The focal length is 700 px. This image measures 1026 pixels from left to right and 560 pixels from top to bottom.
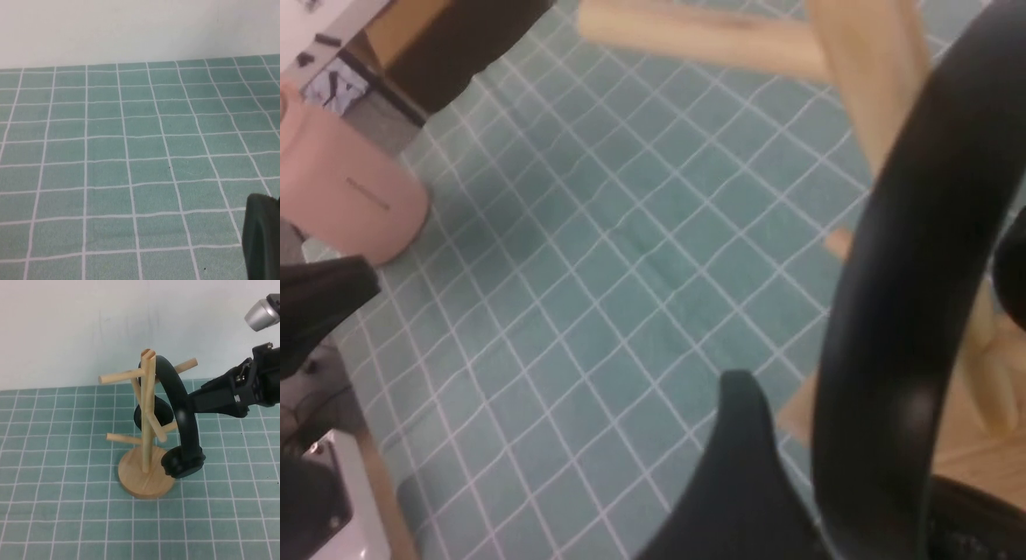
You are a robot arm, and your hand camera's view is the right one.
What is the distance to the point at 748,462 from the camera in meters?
0.083

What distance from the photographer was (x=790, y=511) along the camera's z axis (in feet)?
0.236
